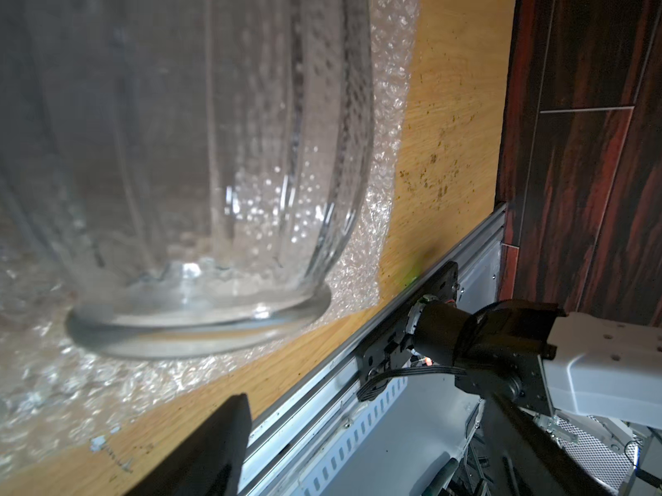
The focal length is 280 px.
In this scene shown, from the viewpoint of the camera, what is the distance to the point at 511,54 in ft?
1.38

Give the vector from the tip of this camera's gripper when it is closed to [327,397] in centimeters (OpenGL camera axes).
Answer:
(-1.1, -8.5, -17.6)

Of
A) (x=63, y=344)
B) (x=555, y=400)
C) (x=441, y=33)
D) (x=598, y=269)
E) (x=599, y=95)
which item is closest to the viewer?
(x=63, y=344)

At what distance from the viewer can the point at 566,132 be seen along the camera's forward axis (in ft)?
1.33

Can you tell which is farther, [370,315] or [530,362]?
[370,315]

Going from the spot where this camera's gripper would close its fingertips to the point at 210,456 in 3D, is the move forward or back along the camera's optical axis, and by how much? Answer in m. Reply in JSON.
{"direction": "back", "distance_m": 0.027}

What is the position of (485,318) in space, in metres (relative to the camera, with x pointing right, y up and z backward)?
(0.157, -0.067, -0.267)

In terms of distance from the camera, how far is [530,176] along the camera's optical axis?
46.4cm

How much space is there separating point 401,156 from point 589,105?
0.35m

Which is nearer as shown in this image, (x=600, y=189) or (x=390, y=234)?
(x=390, y=234)

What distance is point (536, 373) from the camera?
20.3cm

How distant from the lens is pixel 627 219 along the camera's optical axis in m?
0.38

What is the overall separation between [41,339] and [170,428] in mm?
83

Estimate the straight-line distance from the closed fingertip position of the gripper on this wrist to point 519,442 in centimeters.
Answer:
4.9

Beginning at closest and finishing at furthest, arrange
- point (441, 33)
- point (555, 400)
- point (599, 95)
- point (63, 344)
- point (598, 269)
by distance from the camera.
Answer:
point (63, 344) < point (555, 400) < point (441, 33) < point (599, 95) < point (598, 269)

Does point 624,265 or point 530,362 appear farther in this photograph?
point 624,265

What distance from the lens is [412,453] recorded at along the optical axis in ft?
1.41

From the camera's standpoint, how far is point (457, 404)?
0.52 metres

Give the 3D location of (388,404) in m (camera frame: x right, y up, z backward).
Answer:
(0.075, -0.185, -0.346)

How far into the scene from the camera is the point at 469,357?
25.2 cm

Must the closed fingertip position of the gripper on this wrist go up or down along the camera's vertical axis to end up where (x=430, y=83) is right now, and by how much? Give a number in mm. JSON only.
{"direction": "up", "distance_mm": 206}

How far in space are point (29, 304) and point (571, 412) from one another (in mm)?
324

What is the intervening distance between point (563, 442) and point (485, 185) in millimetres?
358

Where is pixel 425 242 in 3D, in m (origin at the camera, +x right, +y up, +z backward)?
(0.120, 0.006, -0.340)

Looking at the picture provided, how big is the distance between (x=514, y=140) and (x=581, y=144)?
0.10 m

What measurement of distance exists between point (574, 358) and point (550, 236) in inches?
14.71

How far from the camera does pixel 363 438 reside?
328 mm
